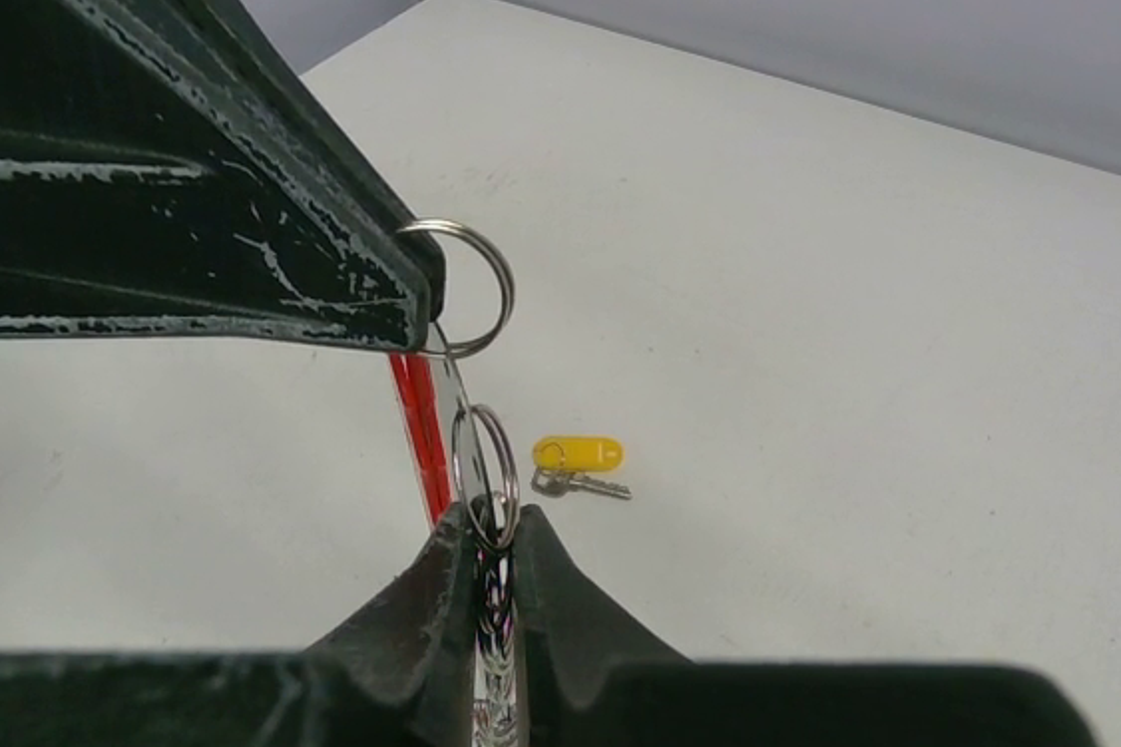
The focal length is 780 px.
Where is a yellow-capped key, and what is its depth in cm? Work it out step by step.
Position in the image: (566, 455)
Endpoints: (532, 454), (622, 454)
Size in pixels = 622 - 532 = 90 px
Real size ≈ 4.8 cm
Depth = focal length · real size / size in pixels = 780 · 4.8 / 90 = 41.6 cm
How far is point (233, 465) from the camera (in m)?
0.44
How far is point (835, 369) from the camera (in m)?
0.44
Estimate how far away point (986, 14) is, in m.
0.52
